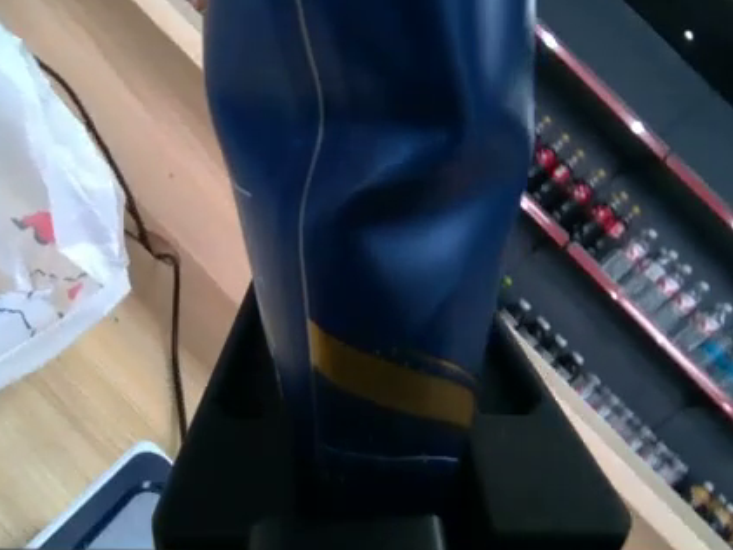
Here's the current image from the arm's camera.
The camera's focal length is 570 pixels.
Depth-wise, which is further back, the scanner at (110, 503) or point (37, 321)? point (37, 321)
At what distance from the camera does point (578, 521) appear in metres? 0.07
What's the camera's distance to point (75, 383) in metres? 0.31
